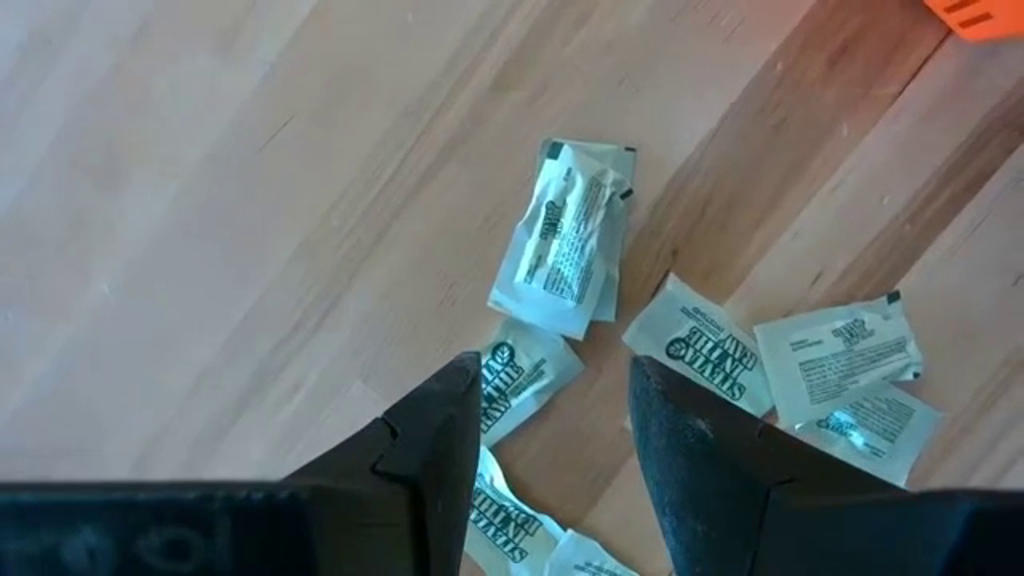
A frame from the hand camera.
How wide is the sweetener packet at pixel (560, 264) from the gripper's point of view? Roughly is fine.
0.04 metres
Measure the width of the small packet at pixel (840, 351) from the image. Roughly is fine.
Around 0.03 metres, I'd say.
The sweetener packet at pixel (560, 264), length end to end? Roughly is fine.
That's around 0.06 metres.
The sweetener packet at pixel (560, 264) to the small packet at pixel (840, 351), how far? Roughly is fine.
Approximately 0.10 metres.
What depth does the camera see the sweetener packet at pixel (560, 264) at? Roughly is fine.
Estimated at 0.18 metres.
